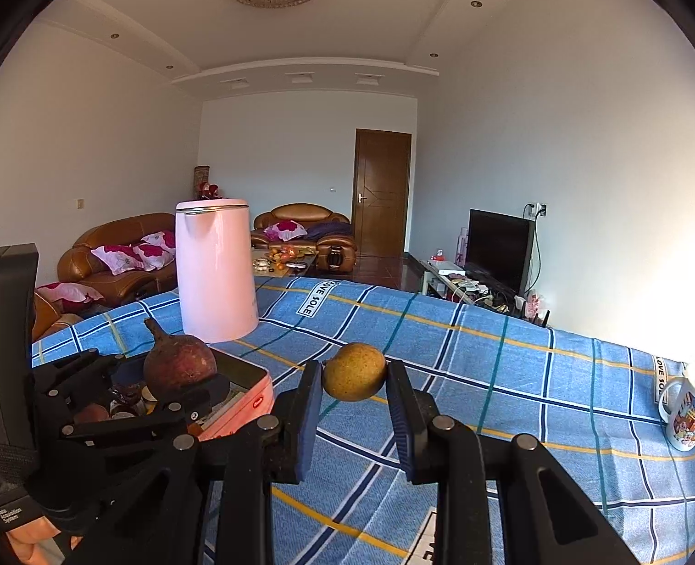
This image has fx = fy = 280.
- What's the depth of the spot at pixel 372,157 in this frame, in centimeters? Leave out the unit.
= 415.4
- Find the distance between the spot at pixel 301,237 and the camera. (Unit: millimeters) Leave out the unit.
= 3563
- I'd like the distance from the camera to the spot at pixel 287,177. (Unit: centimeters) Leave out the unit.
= 411.7
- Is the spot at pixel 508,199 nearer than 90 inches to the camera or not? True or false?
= true
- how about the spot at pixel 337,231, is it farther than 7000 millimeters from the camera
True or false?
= false
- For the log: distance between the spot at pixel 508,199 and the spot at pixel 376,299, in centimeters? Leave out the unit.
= 182.2
